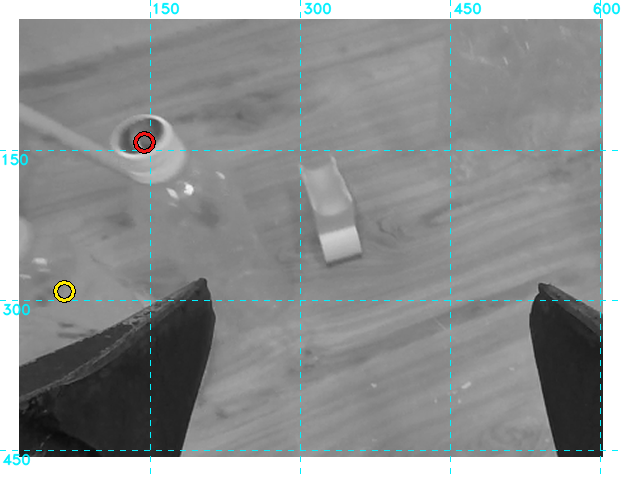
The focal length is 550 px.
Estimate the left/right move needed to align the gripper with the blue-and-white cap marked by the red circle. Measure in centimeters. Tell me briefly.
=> Looks like 12 centimeters left.
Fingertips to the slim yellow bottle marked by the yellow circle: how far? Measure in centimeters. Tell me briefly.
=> My estimate: 20 centimeters.
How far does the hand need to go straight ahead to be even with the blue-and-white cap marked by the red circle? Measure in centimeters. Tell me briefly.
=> Approximately 13 centimeters.
